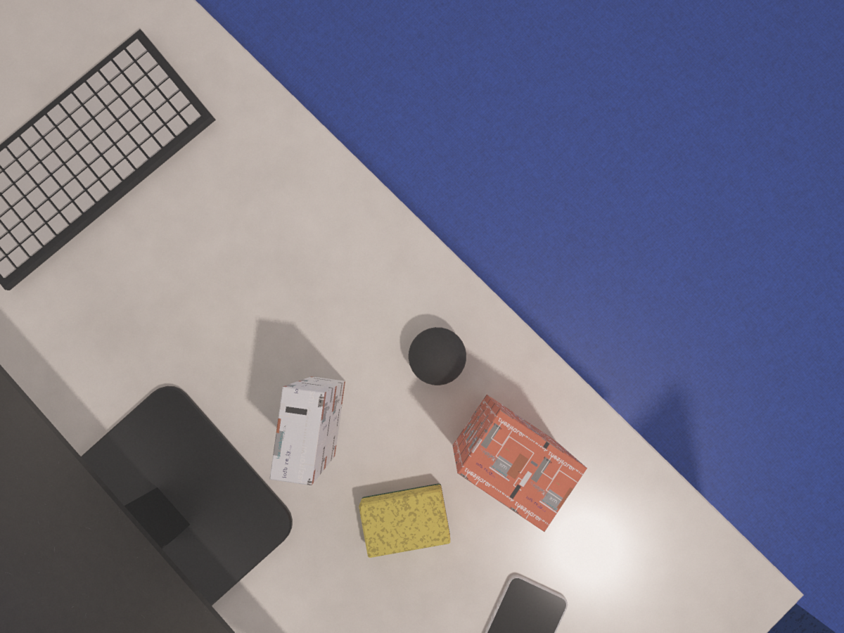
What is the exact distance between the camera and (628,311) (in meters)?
1.522

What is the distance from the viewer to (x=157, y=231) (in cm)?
85.7

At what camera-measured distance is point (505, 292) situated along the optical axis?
1.526 m

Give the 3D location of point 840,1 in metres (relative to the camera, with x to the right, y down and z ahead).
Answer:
(0.841, -0.634, 1.530)

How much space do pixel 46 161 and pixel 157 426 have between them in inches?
12.55

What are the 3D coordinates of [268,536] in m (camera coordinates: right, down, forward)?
(-0.169, 0.242, 0.838)

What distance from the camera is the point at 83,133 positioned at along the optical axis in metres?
0.846

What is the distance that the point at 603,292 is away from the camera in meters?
1.524

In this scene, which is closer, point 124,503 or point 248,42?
point 124,503

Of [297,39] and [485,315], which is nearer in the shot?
[485,315]

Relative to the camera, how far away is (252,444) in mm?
850

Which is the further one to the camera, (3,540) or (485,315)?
(485,315)

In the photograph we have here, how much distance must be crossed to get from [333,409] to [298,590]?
0.227 metres

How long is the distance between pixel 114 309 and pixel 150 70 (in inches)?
10.60

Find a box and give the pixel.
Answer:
[307,429]

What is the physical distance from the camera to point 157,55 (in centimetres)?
84.7

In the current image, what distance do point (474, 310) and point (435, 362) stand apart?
3.71 inches

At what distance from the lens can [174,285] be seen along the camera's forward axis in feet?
2.806
